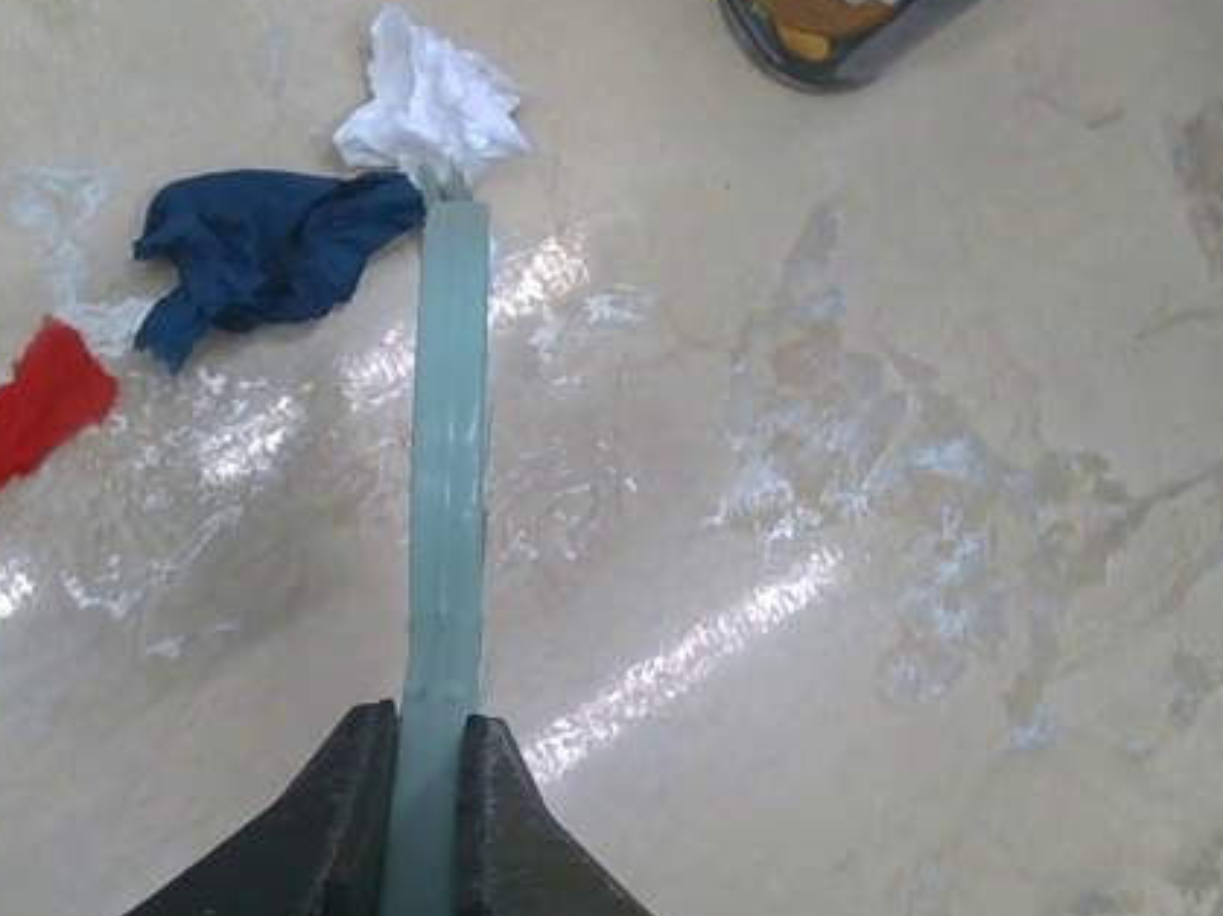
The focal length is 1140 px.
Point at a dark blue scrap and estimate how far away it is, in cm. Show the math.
Pixel: (269, 246)
Edge pixels: (242, 172), (298, 319)
Apparent size = √((298 − 242)² + (319 − 172)²) = 157 px
Physical size ≈ 4.5 cm
Depth = focal length × physical size ÷ apparent size = 1140 × 4.5 ÷ 157 = 32.7 cm
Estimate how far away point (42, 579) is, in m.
0.324
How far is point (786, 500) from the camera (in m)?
0.383
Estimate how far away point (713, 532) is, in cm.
37.6
